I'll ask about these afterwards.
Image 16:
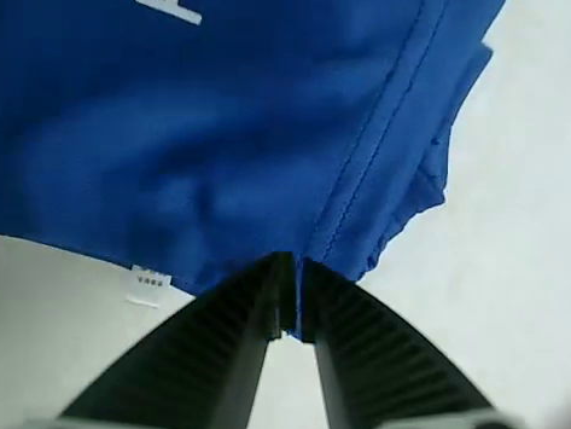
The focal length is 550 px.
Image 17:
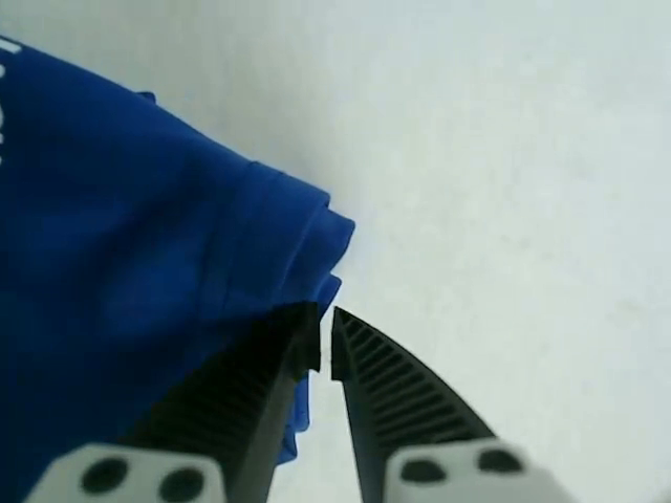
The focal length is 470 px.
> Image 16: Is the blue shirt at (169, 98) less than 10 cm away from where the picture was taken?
Nope.
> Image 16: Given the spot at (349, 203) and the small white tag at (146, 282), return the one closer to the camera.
The spot at (349, 203).
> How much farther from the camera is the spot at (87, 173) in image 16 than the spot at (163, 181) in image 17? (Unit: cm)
5.9 cm.
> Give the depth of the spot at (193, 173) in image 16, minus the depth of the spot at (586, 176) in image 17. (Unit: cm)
3.8 cm.
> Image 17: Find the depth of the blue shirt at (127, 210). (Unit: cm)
11.9 cm.
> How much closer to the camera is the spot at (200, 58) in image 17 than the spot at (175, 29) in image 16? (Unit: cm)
3.7 cm.
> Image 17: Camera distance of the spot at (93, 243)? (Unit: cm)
12.0 cm.
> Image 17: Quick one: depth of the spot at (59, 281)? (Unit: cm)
12.1 cm.
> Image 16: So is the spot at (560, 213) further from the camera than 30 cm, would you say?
Nope.
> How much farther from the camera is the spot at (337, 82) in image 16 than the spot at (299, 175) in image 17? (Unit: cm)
2.9 cm.
